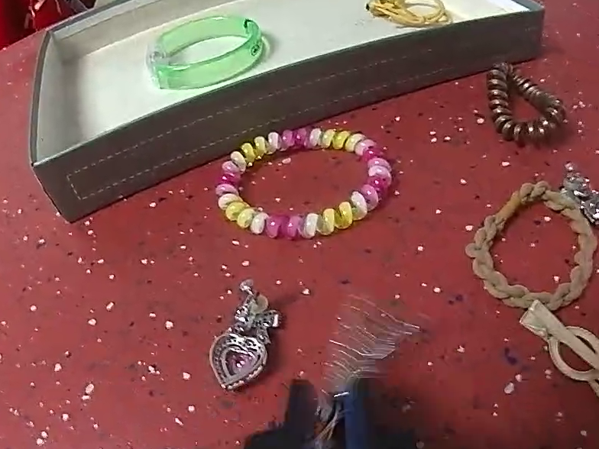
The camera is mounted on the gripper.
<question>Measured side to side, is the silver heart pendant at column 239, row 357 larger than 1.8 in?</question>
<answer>No.</answer>
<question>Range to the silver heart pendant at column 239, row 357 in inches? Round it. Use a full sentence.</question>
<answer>The estimated depth of the silver heart pendant at column 239, row 357 from the camera is 6 in.</answer>
